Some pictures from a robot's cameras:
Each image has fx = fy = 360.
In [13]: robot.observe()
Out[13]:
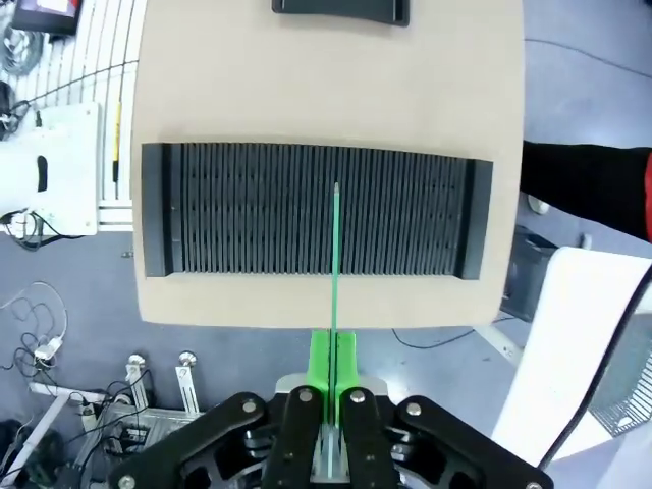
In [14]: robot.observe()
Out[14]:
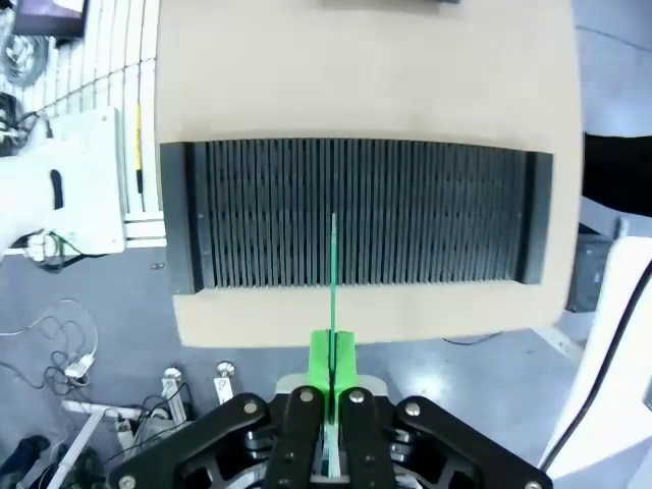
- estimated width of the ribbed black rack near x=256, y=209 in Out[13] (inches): 7
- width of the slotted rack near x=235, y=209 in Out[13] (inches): 7
